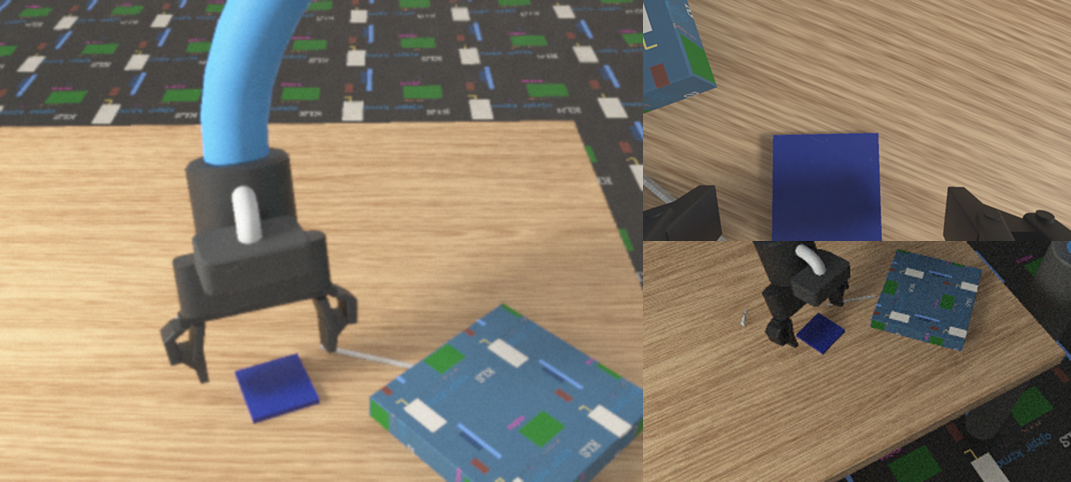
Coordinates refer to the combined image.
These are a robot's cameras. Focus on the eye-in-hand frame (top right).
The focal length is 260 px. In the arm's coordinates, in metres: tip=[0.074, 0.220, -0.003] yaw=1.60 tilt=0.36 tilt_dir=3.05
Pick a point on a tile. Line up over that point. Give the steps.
Tile: at (826, 187)
Where the gripper would land: (834, 201)
Error right in the picture ~ -0.004 m
Error up in the picture ~ 0.006 m
Picture right, in the arm's axes = (cos(yaw), sin(yaw)) = (cos(1.60), sin(1.60)) = (-0.029, 1.000)
Picture up, in the arm's axes = (-sin(yaw), cos(yaw)) = (-1.000, -0.029)
Move = error right * picture right + error up * picture up = -0.004 * (-0.029, 1.000) + 0.006 * (-1.000, -0.029) = (-0.006, -0.004) m
Target = tip + move = (0.074, 0.220) + (-0.006, -0.004) = (0.068, 0.216) m
Length of the move = sqrt((-0.006)**2 + (-0.004)**2) = 0.007 m
Lined up before the move (within 0.02 m)? 0.007 < 0.02, so yes
